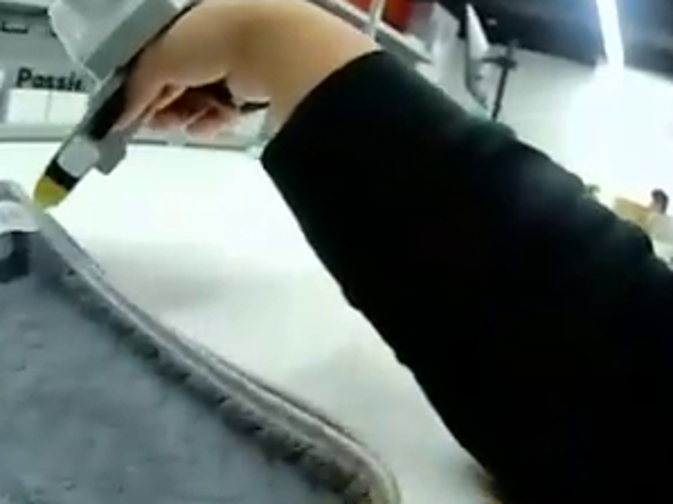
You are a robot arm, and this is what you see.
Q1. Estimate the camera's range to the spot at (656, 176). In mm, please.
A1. 3849 millimetres.

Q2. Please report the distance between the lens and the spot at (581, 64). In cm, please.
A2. 434.0 centimetres.

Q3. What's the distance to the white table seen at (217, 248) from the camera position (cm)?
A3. 39.1 centimetres.

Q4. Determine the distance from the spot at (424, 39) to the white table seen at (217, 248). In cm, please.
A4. 428.1 centimetres.

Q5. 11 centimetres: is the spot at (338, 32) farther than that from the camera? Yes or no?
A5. Yes.

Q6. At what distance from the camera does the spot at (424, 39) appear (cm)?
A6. 408.8 centimetres.

